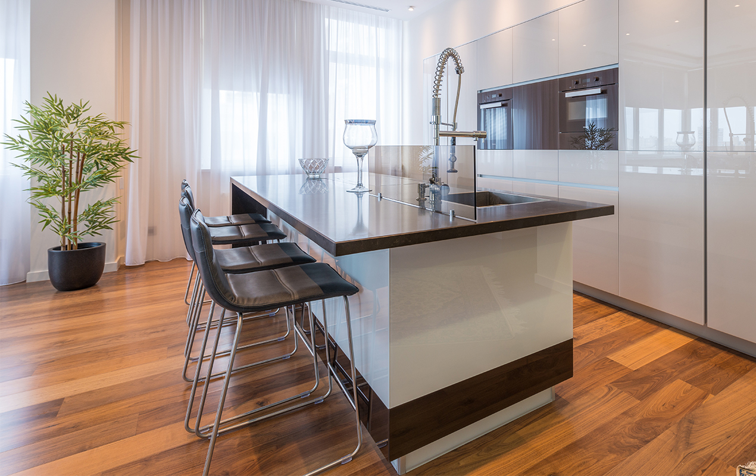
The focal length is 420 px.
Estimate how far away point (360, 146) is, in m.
2.10
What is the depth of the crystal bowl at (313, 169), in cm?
293.0
